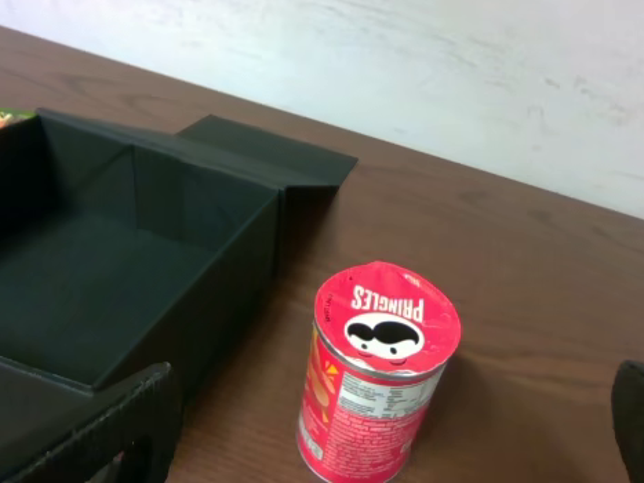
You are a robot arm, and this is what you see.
distance from camera to the can (mm) = 187
the can side-to-side offset (mm) = left: 2
